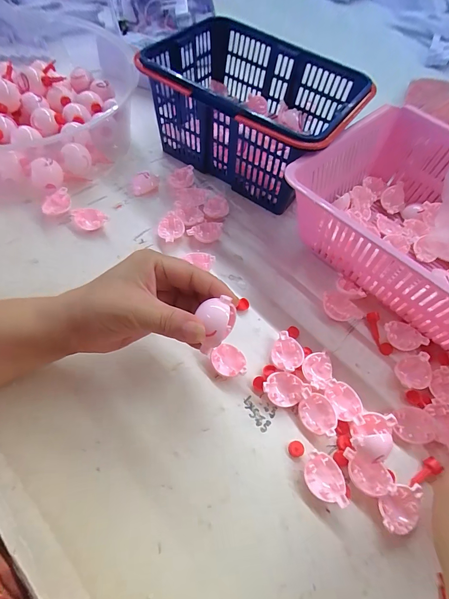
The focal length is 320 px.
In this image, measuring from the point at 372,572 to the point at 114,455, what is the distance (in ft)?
0.680

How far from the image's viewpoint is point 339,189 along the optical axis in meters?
0.372

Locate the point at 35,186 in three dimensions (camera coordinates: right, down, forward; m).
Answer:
(-0.214, -0.128, 0.362)

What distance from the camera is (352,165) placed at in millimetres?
368

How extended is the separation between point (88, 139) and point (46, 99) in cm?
9.7

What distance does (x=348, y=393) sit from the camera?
11.19 inches

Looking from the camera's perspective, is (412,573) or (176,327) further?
(412,573)

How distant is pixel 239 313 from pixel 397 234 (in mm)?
211

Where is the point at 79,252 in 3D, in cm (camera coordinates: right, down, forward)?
(-15.7, -5.1, 34.8)

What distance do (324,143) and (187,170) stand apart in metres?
0.175

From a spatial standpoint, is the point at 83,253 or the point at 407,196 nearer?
the point at 83,253

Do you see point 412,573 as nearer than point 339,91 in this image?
Yes

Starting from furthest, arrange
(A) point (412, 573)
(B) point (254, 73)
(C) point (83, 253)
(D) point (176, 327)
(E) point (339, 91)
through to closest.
(B) point (254, 73) > (E) point (339, 91) > (C) point (83, 253) > (A) point (412, 573) > (D) point (176, 327)

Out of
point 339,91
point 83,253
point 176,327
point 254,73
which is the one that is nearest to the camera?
point 176,327

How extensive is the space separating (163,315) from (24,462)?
0.163m

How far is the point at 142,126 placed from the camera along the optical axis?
1.630 feet

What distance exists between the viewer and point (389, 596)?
0.225 metres

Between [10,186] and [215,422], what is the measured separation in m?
0.353

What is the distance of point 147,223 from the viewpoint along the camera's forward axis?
372 mm

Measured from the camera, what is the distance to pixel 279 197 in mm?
374

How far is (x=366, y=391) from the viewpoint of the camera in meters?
0.296

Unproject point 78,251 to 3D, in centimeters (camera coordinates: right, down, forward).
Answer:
(-15.9, -5.2, 34.8)

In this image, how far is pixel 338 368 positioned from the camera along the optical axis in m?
0.308
